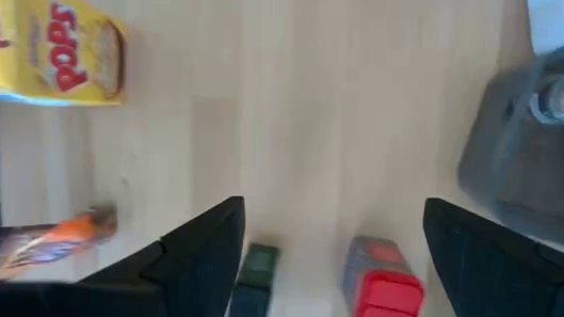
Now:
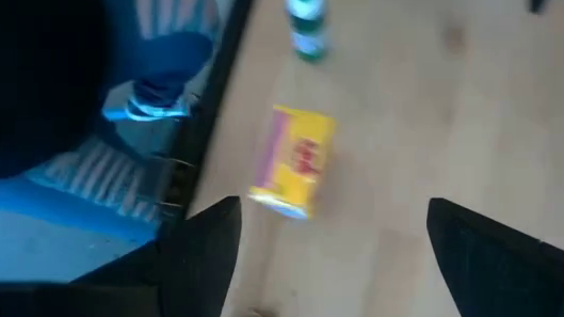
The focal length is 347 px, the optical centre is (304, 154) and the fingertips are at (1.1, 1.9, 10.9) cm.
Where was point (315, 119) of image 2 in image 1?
out of view
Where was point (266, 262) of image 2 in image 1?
[88, 157]
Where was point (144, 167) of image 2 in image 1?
out of view
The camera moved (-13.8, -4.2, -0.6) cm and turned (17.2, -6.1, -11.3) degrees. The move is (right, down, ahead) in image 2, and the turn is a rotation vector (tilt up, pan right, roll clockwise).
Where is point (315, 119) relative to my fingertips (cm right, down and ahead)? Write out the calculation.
Match in image 1: out of view, so can't triangulate
Depth ≈ 23.7 cm
Right of the camera = (x - centre x) × depth / focal length = (315 - 304) × 23.7 / 347 = 0.8 cm
Down from the camera = (y - centre y) × depth / focal length = (119 - 154) × 23.7 / 347 = -2.4 cm
From the fingertips = (right, down, depth) - fingertips = (0.8, -2.4, 23.7) - (1.1, 1.9, 10.9) = (-0.3, -4.3, 12.8) cm
Between the fingers? no
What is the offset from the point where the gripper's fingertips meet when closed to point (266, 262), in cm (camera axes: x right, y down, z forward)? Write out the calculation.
Match in image 1: (88, 157)
Lens distortion: small
Without the rotation = (88, 157) rotated by (-17.2, 6.1, 11.3) degrees = (124, 222)
Shift in x = 124 - 266 = -142 px
Pixels from centre = 124 - 304 = -180 px
Depth = (focal length × move right - pixels from centre × move ahead) / shift = (347 × (-13.8) - (-180) × (-0.6)) / (-142) = (-4788.6 - 108) / (-142) = -4896.6 / (-142) = 34.5 cm
Right of the camera = (x - centre x) × depth / focal length = (266 - 304) × 34.5 / 347 = -3.8 cm
Down from the camera = (y - centre y) × depth / focal length = (262 - 154) × 34.5 / 347 = 10.7 cm
From the fingertips = (right, down, depth) - fingertips = (-3.8, 10.7, 34.5) - (1.1, 1.9, 10.9) = (-4.9, 8.8, 23.6) cm
Between the fingers? no
